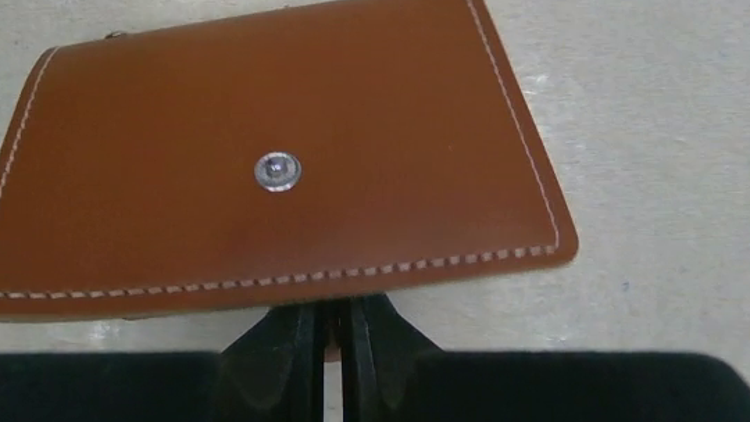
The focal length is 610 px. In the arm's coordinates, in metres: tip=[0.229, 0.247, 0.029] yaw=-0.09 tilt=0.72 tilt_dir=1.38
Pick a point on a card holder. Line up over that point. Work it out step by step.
Card holder: pixel (271, 161)
Going straight down, the gripper lands at: (330, 236)
Offset right in the picture ≈ -0.015 m
Offset up in the picture ≈ 0.028 m
Picture right, in the arm's axes = (cos(yaw), sin(yaw)) = (cos(-0.09), sin(-0.09)) = (0.996, -0.090)
Picture up, in the arm's axes = (-sin(yaw), cos(yaw)) = (0.090, 0.996)
Move = offset right * picture right + offset up * picture up = -0.015 * (0.996, -0.090) + 0.028 * (0.090, 0.996) = (-0.012, 0.029) m
New position = tip + move = (0.229, 0.247) + (-0.012, 0.029) = (0.217, 0.276) m
Distance to move = sqrt((-0.012)^2 + 0.029^2) = 0.031 m
Lined up before moving (within 0.02 m)? 0.031 >= 0.02, so no
